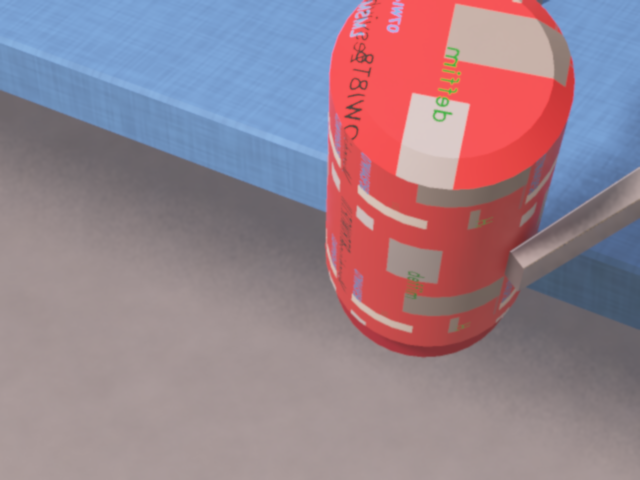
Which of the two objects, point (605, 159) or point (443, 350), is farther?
point (605, 159)

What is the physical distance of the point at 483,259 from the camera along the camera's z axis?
589 mm

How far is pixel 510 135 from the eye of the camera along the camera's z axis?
0.536m

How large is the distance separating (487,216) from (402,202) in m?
0.024

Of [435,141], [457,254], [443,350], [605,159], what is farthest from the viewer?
[605,159]

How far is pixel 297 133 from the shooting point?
0.833 metres

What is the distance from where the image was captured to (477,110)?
539 mm

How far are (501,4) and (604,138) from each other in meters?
0.282

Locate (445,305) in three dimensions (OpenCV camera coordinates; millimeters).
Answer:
(37, 19, 618)

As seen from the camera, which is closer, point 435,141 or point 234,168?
point 435,141

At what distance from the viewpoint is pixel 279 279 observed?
1792 millimetres

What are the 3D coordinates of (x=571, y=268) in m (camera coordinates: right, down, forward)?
(0.093, 0.011, 0.783)

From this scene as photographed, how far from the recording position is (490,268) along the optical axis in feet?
1.964

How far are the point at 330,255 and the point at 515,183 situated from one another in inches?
4.36

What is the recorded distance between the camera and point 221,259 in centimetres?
181.4

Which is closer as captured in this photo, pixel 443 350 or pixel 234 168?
pixel 443 350

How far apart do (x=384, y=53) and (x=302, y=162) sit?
0.941 feet

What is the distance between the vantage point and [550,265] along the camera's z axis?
23.84 inches

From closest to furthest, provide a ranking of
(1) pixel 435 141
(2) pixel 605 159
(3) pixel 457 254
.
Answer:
(1) pixel 435 141 → (3) pixel 457 254 → (2) pixel 605 159

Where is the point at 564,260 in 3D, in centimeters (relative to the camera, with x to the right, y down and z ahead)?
(7.0, 0.6, 61.0)

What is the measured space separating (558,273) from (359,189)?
0.239 metres

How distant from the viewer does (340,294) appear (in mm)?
653

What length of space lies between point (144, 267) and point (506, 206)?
4.161 ft
